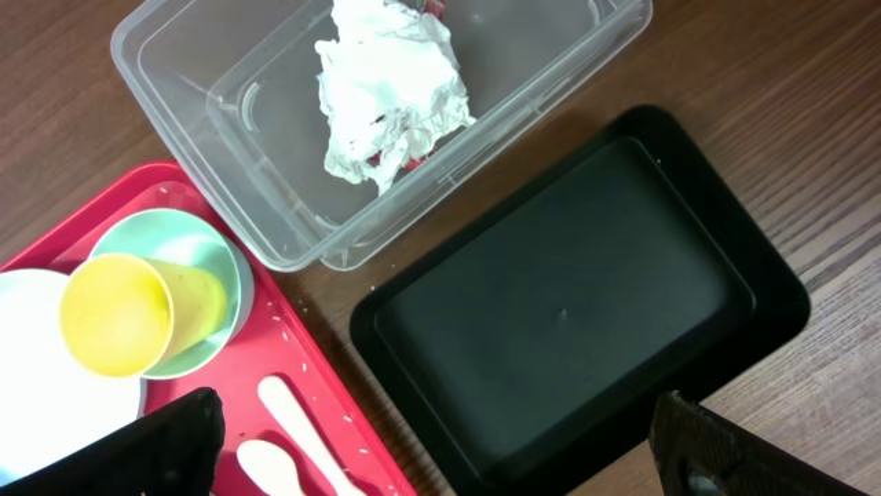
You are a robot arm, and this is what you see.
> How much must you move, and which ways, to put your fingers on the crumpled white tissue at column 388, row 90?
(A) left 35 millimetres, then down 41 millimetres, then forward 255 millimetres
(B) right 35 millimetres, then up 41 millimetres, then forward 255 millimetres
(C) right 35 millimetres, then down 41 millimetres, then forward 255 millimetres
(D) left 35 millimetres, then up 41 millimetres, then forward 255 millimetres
(D)
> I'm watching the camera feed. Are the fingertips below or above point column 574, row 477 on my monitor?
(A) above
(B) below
(A)
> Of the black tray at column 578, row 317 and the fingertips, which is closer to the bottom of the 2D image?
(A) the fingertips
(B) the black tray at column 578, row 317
(A)
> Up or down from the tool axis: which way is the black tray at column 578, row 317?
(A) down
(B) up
(A)
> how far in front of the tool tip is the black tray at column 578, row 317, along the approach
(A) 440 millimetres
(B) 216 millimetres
(B)
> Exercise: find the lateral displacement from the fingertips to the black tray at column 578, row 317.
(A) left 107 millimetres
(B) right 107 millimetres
(B)
